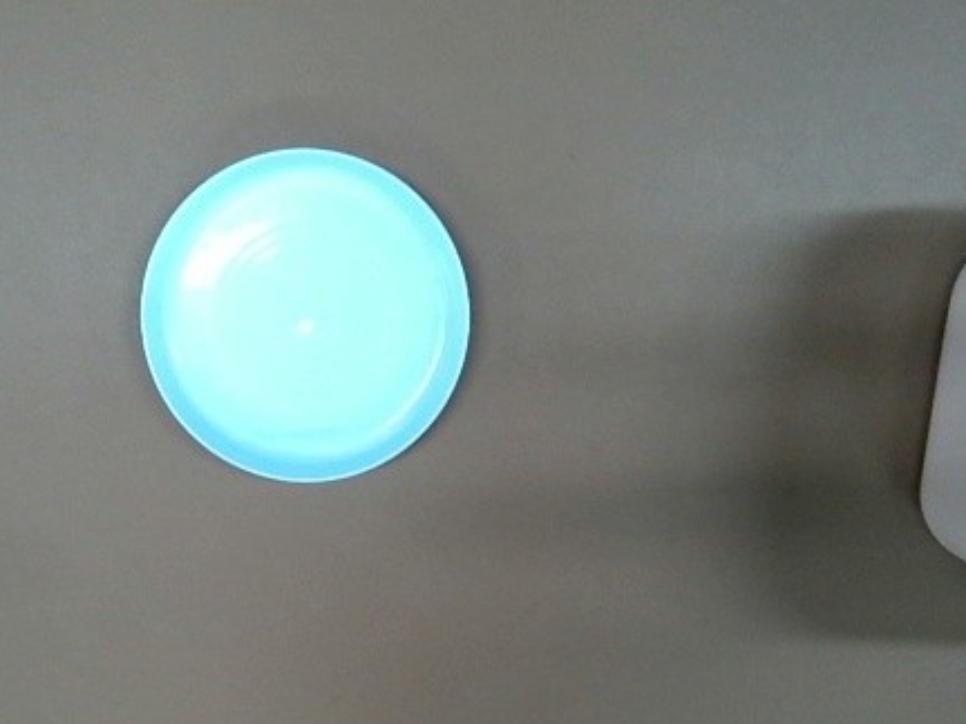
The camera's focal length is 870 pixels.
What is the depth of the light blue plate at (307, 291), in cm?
48.6
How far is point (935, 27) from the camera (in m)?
0.459
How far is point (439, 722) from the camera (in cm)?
55.5
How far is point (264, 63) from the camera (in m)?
0.475
